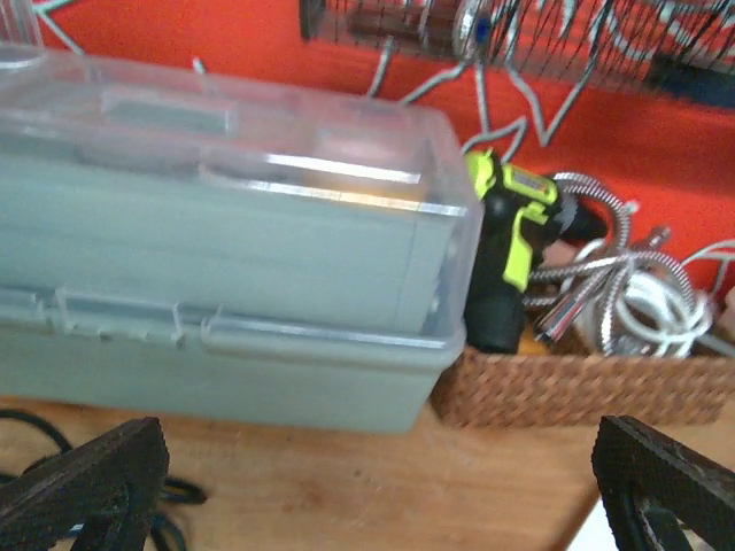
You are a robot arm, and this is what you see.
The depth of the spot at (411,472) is 13.4 in.
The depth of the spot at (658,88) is 12.3 in.
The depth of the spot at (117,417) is 13.5 in.
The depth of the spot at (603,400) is 14.5 in.
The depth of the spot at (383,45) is 11.7 in.
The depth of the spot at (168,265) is 10.4 in.
